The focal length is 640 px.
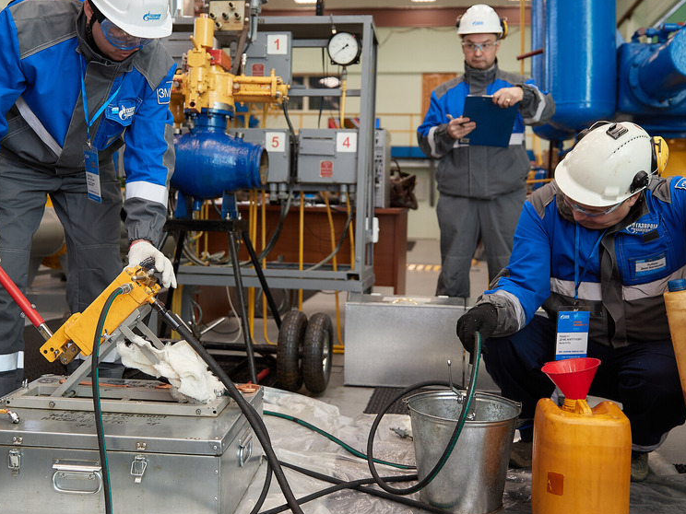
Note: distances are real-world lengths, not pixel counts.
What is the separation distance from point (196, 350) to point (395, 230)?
8.13ft

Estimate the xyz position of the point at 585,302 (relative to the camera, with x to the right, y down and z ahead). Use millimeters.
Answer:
(608, 114, 1616)

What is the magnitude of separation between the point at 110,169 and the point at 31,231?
28 cm

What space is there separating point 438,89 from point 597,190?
155 centimetres

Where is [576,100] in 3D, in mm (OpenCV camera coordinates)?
(1197, -801, 3283)

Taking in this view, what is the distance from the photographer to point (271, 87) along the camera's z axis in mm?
2556

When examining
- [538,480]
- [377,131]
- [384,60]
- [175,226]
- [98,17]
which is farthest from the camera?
[384,60]

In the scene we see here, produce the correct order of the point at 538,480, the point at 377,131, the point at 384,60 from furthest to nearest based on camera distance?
the point at 384,60 > the point at 377,131 > the point at 538,480

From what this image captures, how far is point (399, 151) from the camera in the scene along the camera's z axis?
454 inches

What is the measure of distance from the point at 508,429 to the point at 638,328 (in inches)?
18.7

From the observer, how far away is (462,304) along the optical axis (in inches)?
97.2

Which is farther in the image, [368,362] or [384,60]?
[384,60]

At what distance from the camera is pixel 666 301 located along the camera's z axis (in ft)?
4.22

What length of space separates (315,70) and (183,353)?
467 inches

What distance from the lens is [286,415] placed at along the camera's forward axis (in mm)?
1916

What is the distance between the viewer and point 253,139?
105 inches

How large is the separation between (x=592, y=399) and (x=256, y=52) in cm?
194

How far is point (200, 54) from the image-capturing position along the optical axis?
2.38 m

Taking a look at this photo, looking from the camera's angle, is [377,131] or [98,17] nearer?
[98,17]

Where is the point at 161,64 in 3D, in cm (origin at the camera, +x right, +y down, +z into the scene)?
(-49, -52, 172)

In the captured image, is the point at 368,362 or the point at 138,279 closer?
the point at 138,279

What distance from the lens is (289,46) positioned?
2.78 meters

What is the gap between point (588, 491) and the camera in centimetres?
117
